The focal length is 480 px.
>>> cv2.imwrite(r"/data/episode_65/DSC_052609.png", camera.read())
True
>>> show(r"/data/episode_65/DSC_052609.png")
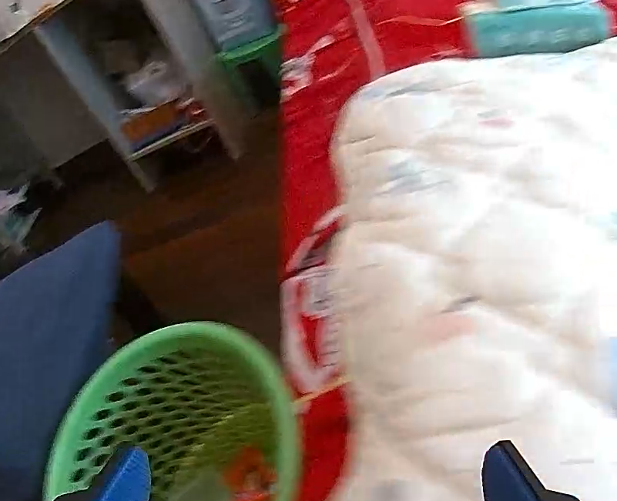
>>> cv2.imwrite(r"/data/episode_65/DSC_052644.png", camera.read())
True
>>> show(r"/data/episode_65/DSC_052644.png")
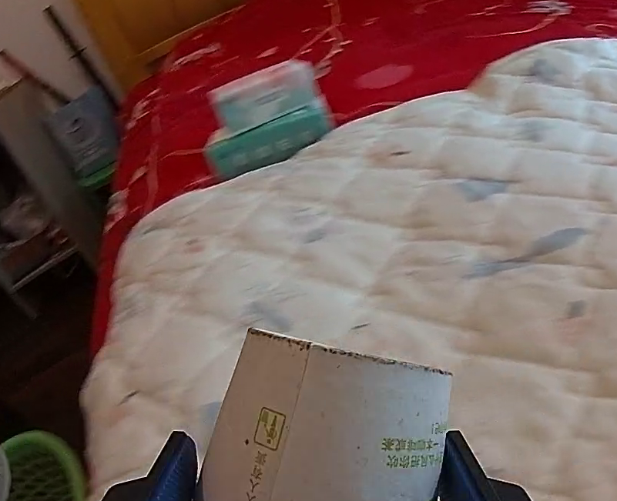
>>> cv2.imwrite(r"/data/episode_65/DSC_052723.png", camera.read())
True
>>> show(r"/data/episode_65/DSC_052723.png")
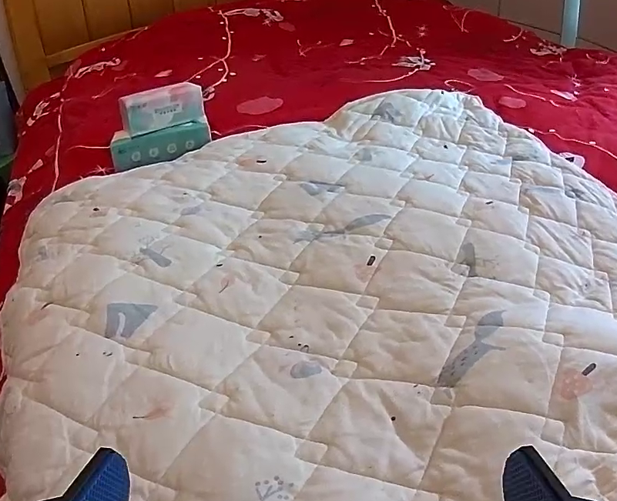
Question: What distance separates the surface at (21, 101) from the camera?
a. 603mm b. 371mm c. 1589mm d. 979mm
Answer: c

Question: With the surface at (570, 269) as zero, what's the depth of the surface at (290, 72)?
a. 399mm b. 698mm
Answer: b

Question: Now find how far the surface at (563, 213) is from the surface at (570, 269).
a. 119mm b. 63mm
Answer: a

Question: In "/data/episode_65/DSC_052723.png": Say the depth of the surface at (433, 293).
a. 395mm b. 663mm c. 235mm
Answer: a

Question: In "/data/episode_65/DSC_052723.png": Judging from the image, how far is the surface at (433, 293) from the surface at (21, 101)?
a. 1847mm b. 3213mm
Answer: a

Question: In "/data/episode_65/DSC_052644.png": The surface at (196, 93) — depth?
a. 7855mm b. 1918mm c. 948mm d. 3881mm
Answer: c

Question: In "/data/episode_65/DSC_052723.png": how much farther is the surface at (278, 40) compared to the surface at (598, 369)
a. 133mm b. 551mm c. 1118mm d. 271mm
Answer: c

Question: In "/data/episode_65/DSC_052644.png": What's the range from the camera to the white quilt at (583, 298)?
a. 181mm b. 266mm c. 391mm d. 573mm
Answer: b

